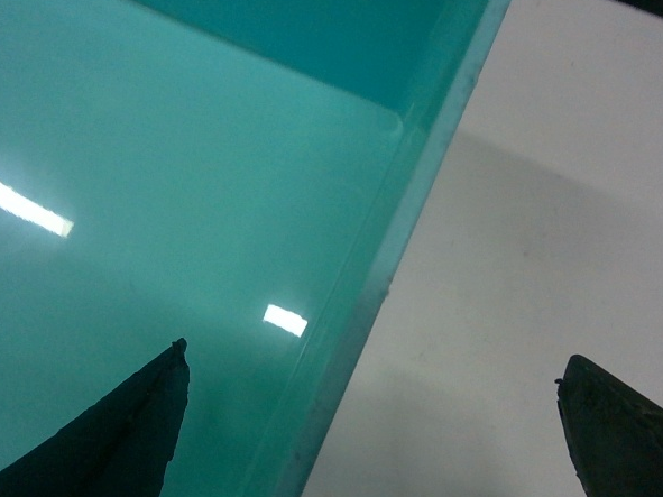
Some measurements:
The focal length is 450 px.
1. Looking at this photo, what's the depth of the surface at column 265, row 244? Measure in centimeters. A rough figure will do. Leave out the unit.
18
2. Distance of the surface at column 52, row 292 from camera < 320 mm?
Yes.
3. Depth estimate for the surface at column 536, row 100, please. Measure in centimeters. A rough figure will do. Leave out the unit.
21
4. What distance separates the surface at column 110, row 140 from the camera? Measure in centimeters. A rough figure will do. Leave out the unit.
19
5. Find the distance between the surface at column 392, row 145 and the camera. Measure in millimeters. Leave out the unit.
195
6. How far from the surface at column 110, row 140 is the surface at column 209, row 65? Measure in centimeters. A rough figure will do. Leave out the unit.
5
